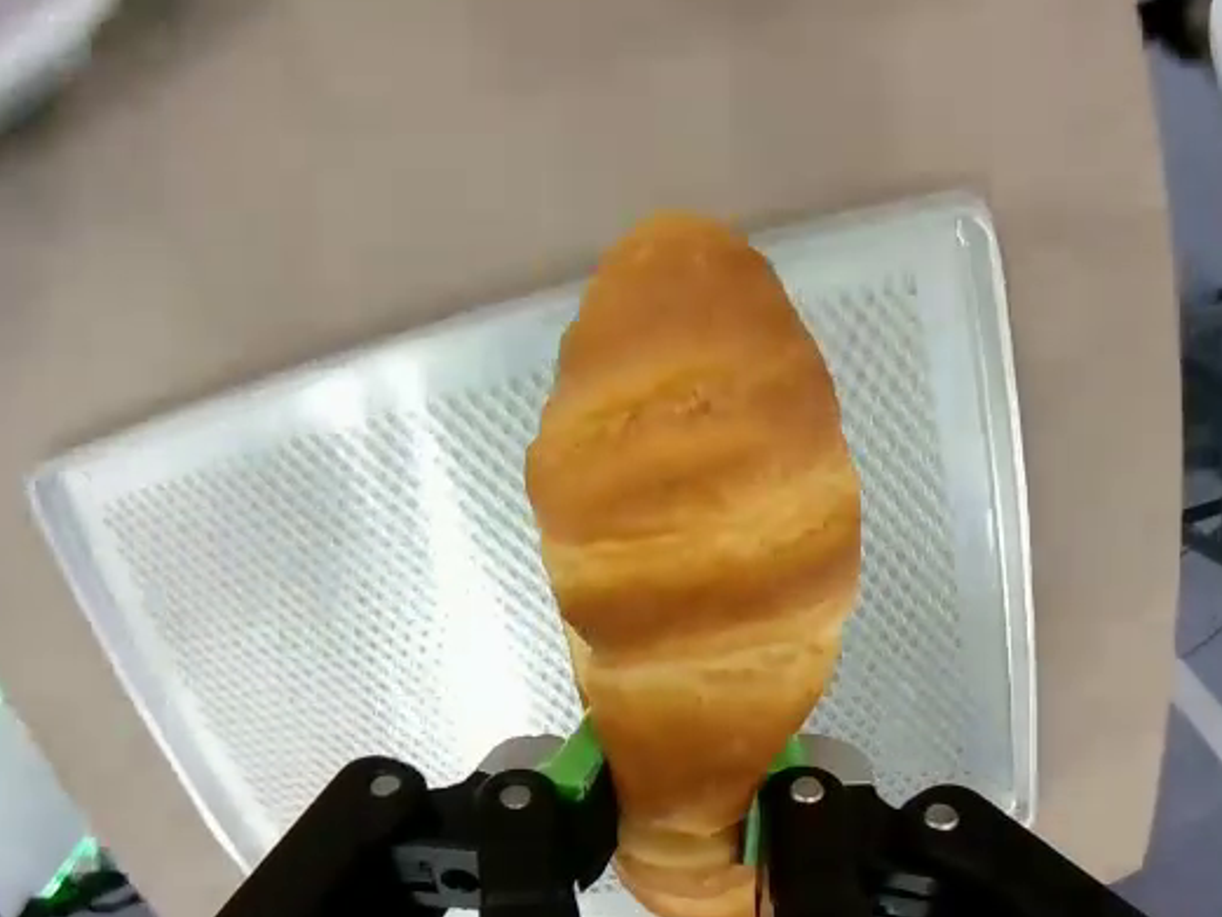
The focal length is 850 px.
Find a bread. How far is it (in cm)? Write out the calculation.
Location: (693, 549)
Edge pixels: (558, 609), (859, 537)
Size in pixels = √((859 - 558)² + (609 - 537)²) = 309 px
Actual size ≈ 4.2 cm
Distance from the camera = focal length · actual size / size in pixels = 850 · 4.2 / 309 = 11.6 cm
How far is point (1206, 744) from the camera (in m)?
1.571
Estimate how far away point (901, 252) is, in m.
0.289
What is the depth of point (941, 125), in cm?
27.7
